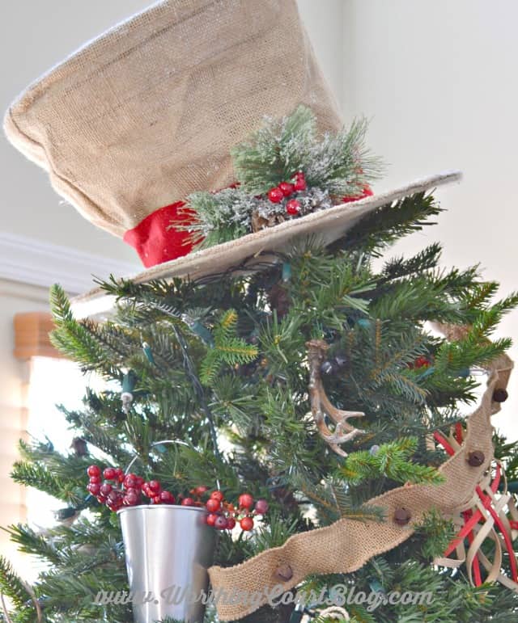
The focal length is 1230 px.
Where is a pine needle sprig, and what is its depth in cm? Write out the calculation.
Pixel: (388, 465)
Opposite edges: (343, 464), (442, 475)
Size in the image = sqrt((442 - 343)^2 + (475 - 464)^2) = 100 px
True size ≈ 10.0 cm
Depth = focal length * true size / size in the image = 1230 * 10.0 / 100 = 123.0 cm
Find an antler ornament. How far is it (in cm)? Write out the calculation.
Pixel: (325, 403)
Opposite edges: (308, 342), (345, 456)
Size in the image = sqrt((345 - 308)^2 + (456 - 342)^2) = 120 px
True size ≈ 13.0 cm
Depth = focal length * true size / size in the image = 1230 * 13.0 / 120 = 133.2 cm
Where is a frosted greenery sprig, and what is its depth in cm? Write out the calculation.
Pixel: (277, 166)
Opposite edges: (183, 226), (366, 132)
Size in the image = sqrt((366 - 183)^2 + (226 - 132)^2) = 206 px
True size ≈ 24.5 cm
Depth = focal length * true size / size in the image = 1230 * 24.5 / 206 = 146.3 cm
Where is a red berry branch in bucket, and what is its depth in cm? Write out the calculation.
Pixel: (154, 492)
Opposite edges: (88, 482), (266, 511)
Size in the image = sqrt((266 - 88)^2 + (511 - 482)^2) = 180 px
True size ≈ 20.1 cm
Depth = focal length * true size / size in the image = 1230 * 20.1 / 180 = 137.3 cm
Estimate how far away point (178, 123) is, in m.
1.52
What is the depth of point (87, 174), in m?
1.57
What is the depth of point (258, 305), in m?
1.49
